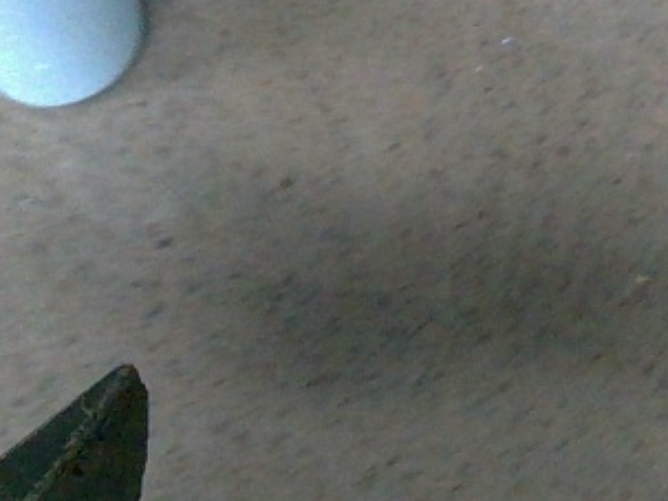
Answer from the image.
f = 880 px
distance from the surface at <309, 224> to the surface at <256, 27>	0.077 m
direct distance the surface at <192, 396>–the surface at <578, 349>	0.114 m
proximity winner the surface at <494, 380> vs the surface at <256, 27>	The surface at <494, 380>
3D distance between the surface at <408, 336> and the surface at <494, 380>	0.029 m
depth reading for the surface at <192, 396>	0.265 m
